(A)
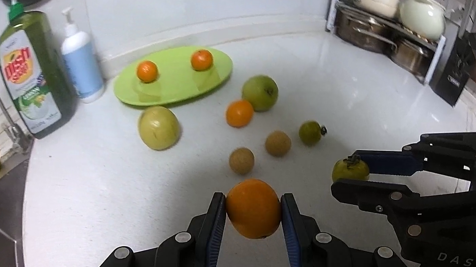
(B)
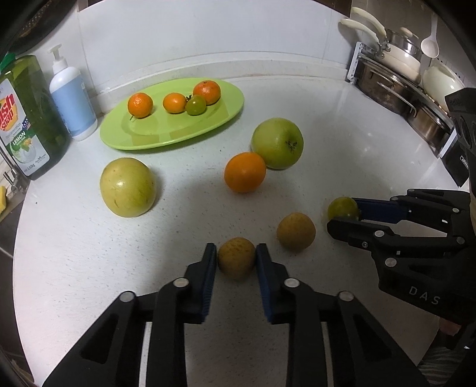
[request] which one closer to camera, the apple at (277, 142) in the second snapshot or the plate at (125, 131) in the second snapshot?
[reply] apple
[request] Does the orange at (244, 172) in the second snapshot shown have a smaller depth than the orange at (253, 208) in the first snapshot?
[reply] no
